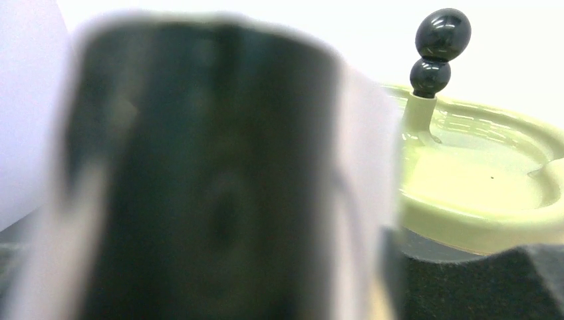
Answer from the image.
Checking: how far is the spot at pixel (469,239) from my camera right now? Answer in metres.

0.11 m.

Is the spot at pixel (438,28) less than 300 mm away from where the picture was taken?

Yes.

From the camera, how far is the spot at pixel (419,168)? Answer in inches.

6 in.

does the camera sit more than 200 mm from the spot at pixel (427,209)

No.

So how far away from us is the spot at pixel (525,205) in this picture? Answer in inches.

5 in.

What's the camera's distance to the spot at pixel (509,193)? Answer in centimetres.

14 cm.

